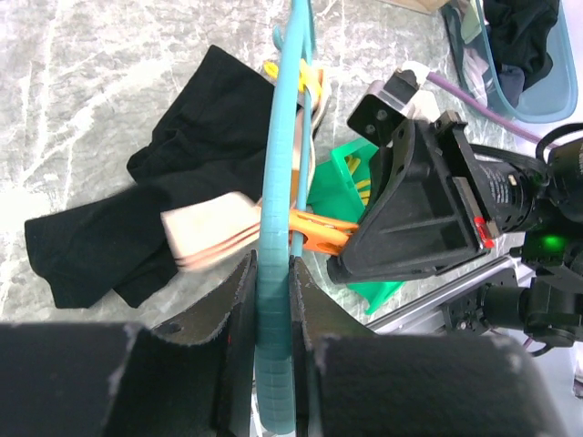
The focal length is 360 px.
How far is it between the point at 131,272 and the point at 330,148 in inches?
10.16

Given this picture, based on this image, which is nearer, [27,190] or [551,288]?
[27,190]

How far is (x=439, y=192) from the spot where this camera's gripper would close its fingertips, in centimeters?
12.7

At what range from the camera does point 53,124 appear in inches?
10.93

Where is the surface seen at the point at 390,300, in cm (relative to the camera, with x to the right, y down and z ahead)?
(12.7, 10.2, 45.1)

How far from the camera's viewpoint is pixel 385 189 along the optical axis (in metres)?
0.224

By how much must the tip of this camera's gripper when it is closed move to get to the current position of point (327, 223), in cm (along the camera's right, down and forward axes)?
(2.7, -1.6, 5.7)

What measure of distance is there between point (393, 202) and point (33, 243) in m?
0.258

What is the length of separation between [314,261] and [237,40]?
251 millimetres

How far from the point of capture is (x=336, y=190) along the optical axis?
341mm

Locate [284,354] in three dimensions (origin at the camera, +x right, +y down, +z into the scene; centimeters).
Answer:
(-0.2, 4.6, 12.2)

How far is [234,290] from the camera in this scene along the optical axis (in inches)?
4.02

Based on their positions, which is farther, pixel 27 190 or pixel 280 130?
pixel 27 190

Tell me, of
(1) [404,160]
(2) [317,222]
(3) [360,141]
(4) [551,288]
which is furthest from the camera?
(4) [551,288]

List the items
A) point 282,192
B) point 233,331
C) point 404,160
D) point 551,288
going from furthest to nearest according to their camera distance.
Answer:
point 551,288 > point 404,160 > point 282,192 > point 233,331

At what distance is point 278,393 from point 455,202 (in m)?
0.156

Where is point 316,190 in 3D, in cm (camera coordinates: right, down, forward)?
(2.7, -3.1, 36.7)

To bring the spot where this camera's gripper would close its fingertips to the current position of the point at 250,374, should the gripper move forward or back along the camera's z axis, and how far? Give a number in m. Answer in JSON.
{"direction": "back", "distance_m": 0.042}

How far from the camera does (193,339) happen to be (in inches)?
2.58

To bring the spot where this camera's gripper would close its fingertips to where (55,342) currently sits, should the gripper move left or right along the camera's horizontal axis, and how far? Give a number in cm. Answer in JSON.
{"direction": "left", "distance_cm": 1.7}

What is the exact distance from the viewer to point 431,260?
207mm

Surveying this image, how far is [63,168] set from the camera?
0.912ft

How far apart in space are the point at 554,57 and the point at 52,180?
804mm

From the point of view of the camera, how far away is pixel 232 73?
1.178 feet

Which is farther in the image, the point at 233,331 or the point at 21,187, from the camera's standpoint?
the point at 21,187

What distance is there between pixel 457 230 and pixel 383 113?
121 millimetres

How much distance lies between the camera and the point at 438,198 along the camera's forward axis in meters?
0.222
